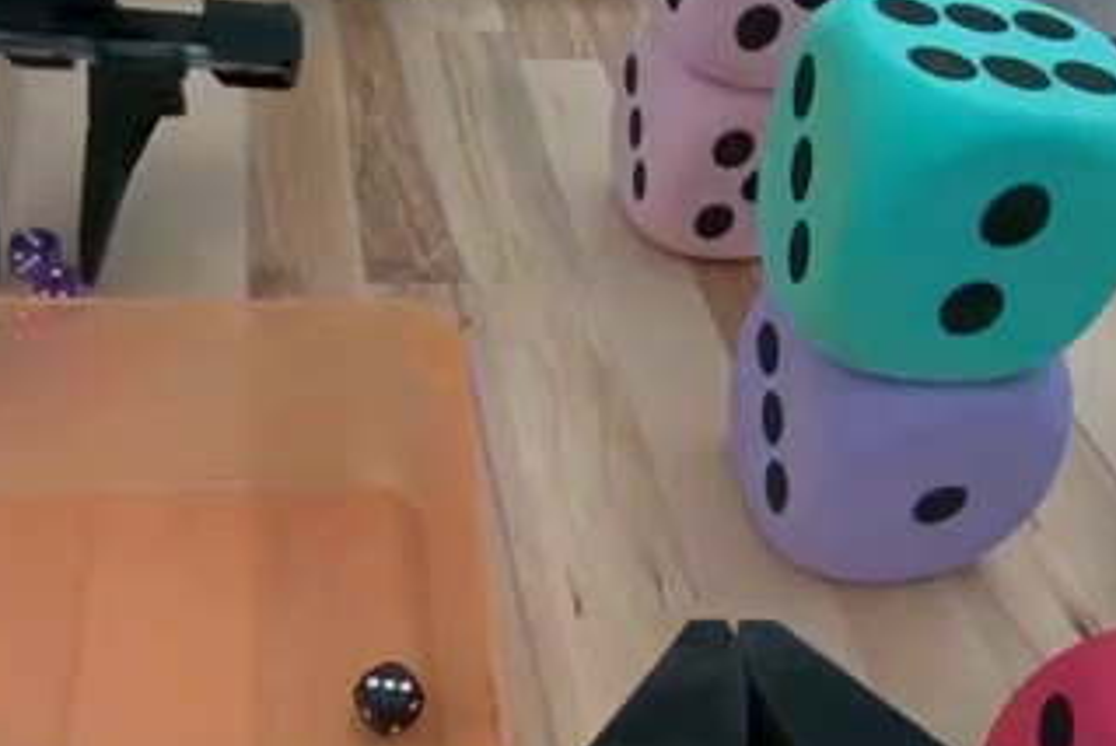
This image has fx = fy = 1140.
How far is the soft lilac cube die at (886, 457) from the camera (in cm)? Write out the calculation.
Actual size ≈ 10.0 cm
Edges: (729, 425), (1048, 490)
Size in pixels = √((1048 - 729)² + (490 - 425)²) = 326 px
Depth = focal length × actual size / size in pixels = 1140 × 10.0 / 326 = 35.0 cm
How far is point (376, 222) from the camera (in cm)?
46.2
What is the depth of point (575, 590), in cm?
34.8
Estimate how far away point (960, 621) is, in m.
0.362
